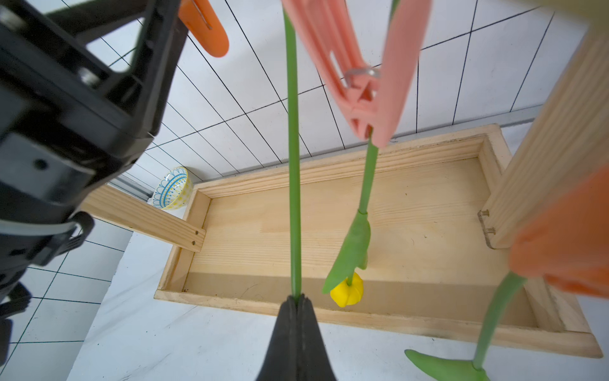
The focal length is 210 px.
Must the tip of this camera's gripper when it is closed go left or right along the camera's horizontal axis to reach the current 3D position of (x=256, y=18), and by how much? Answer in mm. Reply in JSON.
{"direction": "left", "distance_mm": 51}

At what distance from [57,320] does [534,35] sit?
102.9 centimetres

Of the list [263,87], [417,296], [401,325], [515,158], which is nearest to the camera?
[515,158]

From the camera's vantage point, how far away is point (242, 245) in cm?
43.1

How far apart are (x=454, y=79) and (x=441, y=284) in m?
0.27

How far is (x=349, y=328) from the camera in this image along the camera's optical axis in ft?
0.96

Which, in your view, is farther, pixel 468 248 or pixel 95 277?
pixel 95 277

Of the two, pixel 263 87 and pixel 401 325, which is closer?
pixel 401 325

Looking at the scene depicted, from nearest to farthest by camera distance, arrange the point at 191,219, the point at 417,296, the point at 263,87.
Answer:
the point at 417,296, the point at 263,87, the point at 191,219

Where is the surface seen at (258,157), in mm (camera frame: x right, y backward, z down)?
(-91, -512, -74)

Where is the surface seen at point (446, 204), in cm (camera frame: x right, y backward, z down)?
(21.6, -30.4, 1.8)

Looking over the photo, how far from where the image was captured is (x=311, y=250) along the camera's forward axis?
364 mm

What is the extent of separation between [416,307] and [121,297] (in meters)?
0.65

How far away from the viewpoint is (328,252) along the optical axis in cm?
34.7

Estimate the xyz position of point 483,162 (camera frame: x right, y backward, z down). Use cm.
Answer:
(26.1, -29.4, -3.6)

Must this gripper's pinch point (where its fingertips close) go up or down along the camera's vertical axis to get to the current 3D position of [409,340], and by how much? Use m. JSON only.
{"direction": "down", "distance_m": 0.119}

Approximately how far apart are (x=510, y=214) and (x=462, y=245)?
0.264ft

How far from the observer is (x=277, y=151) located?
19.16 inches

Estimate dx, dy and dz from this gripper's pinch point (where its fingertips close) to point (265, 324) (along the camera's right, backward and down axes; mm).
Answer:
(-50, -250, 151)

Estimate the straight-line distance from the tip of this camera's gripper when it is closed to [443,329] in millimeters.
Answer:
202

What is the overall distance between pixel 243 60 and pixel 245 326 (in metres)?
0.40

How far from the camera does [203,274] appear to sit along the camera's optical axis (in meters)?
0.44

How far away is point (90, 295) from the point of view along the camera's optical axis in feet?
1.91

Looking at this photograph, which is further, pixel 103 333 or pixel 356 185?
pixel 103 333

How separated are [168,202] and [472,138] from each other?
0.65m

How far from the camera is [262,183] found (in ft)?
1.48

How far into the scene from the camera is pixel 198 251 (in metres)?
0.47
